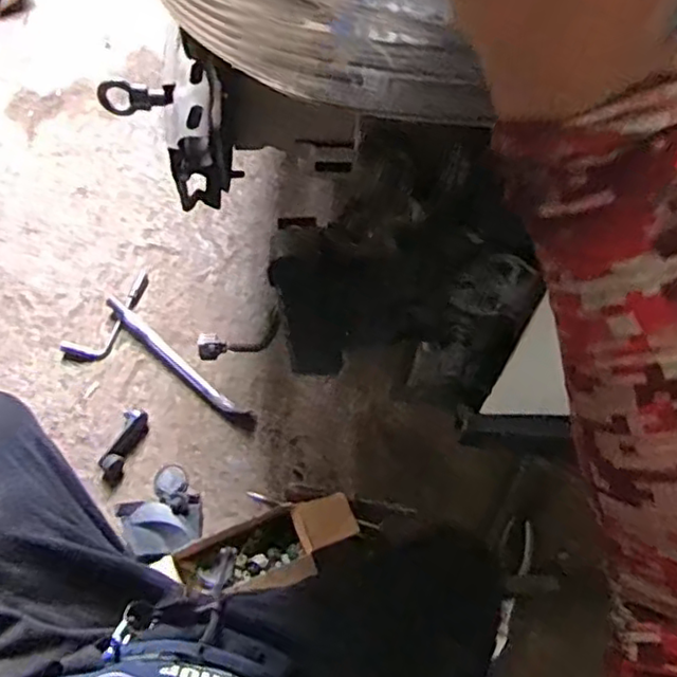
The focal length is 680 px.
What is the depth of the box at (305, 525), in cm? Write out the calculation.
Edges: (170, 579), (349, 501)
Real size ≈ 27.2 cm
Size in the image = sqrt((349 - 170)^2 + (579 - 501)^2) = 195 px
Distance from the camera = focal length * real size / size in the image = 680 * 27.2 / 195 = 94.9 cm
